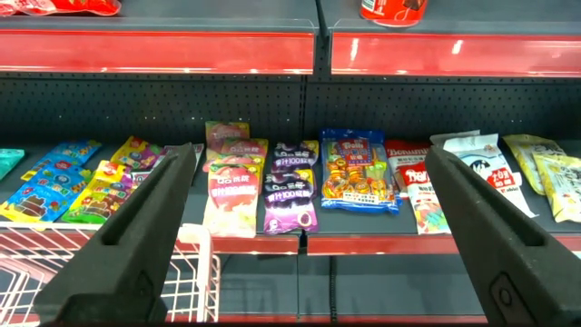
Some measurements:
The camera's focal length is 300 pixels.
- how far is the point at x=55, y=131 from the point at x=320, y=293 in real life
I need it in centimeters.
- Around 84.3 cm, point to point.
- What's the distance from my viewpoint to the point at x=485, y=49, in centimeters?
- 29.5 cm from the camera.
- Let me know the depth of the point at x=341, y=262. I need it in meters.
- The camera is 0.956 m from the point at x=341, y=262.
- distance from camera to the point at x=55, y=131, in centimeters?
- Roughly 74.3 cm.
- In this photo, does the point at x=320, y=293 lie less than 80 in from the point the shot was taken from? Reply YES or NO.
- YES
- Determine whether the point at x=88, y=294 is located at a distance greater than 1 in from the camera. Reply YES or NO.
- YES
